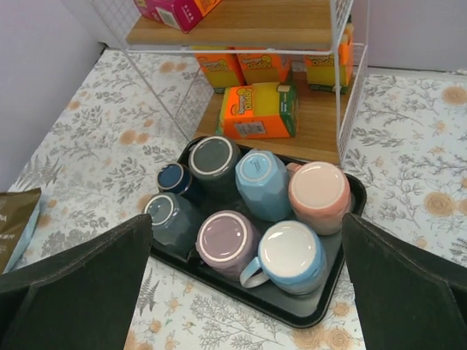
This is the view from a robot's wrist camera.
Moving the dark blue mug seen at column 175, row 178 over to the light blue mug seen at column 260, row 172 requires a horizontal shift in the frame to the right.
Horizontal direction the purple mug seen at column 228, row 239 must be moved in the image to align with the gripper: right.
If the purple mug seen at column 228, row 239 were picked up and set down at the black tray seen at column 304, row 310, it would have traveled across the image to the right.
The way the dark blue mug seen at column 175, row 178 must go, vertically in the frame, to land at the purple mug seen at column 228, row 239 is down.
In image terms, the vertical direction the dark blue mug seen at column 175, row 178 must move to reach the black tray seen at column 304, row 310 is down.
